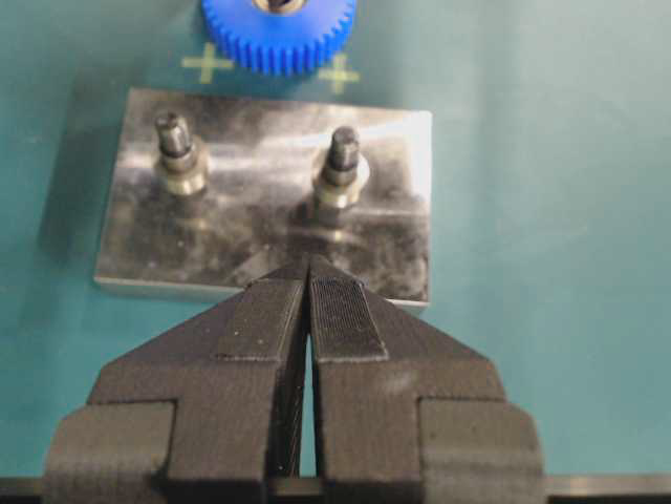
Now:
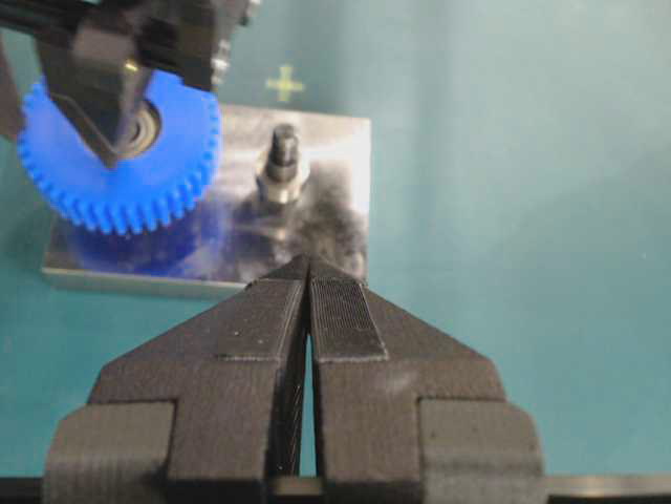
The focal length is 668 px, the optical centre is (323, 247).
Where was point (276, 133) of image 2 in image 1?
[335, 138]
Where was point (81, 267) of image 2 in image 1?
[133, 276]
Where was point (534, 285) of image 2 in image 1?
[607, 288]
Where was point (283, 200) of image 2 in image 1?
[341, 204]
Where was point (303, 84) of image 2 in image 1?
[358, 74]
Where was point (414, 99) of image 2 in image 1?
[476, 88]
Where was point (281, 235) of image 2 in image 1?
[339, 241]
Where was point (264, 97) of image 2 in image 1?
[316, 88]
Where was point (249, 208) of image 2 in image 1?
[304, 212]
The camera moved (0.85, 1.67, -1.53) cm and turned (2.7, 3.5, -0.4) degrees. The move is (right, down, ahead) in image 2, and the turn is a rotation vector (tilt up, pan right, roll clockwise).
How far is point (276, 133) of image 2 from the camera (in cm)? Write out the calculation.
Match in image 1: (335, 138)
Lens distortion: small
With the camera's turn undone = (335, 138) rotated by (-2.7, -3.5, 0.4) degrees = (295, 170)
Parallax in y = 170 - 133 = 37 px
Pixels from centre = 170 - 247 = -77 px
Depth = (focal length * move down - pixels from centre * move ahead) / parallax = (668 * 1.67 - (-77) * (-1.53)) / 37 = (1115.56 - 117.81) / 37 = 997.75 / 37 = 27.0 cm
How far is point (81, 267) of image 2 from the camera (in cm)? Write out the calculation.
Match in image 1: (133, 276)
Lens distortion: small
With the camera's turn undone = (133, 276) rotated by (-2.7, -3.5, 0.4) degrees = (87, 307)
Parallax in y = 307 - 267 = 40 px
Pixels from centre = 307 - 247 = 60 px
Depth = (focal length * move down - pixels from centre * move ahead) / parallax = (668 * 1.67 - 60 * (-1.53)) / 40 = (1115.56 - (-91.8)) / 40 = 1207.36 / 40 = 30.2 cm
